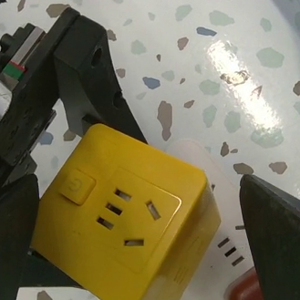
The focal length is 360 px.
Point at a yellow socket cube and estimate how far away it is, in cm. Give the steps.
Pixel: (128, 222)
Opposite edges: (87, 290), (164, 152)
Span in pixels = √((164 − 87)² + (290 − 152)²) = 158 px
Real span ≈ 5.8 cm
Distance = focal length × real span / span in pixels = 360 × 5.8 / 158 = 13.2 cm
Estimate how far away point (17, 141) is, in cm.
14.9
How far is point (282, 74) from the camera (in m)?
0.252
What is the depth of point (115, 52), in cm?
30.5
